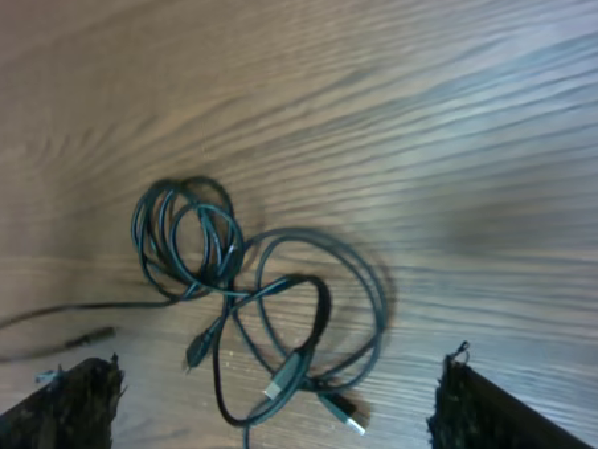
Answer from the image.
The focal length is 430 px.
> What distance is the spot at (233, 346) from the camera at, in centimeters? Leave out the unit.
35.4
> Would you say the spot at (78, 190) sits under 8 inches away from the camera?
no
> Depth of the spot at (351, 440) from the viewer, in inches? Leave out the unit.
12.5
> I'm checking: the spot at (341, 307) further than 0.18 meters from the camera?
yes
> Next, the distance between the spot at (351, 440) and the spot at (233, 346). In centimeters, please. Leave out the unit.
11.6
